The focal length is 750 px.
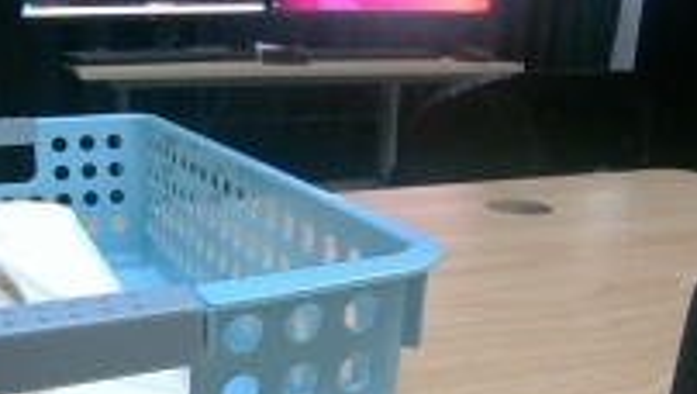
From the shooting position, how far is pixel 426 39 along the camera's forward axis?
2.35m

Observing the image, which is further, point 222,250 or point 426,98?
point 426,98

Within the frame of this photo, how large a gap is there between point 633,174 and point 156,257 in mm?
489

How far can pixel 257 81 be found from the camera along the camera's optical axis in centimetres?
155.0

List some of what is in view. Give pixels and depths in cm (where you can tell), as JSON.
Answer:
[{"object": "basket", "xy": [277, 333], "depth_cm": 16.8}, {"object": "cloth", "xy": [18, 254]}]

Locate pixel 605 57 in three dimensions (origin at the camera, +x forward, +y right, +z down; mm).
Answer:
(2874, 909, -496)

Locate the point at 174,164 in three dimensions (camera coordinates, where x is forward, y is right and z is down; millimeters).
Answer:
(370, -88, -16)

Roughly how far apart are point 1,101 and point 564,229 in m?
1.84

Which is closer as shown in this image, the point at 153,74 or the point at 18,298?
the point at 18,298

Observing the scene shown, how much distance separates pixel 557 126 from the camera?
1126 millimetres

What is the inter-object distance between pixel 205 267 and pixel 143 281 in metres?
0.07

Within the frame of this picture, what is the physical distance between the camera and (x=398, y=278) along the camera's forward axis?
0.17 metres

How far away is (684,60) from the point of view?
5.504 feet

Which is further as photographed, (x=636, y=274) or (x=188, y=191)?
(x=636, y=274)

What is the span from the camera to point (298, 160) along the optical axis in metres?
2.25

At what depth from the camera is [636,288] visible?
419 millimetres

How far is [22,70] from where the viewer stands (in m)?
2.00

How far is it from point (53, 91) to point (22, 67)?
10.5 cm
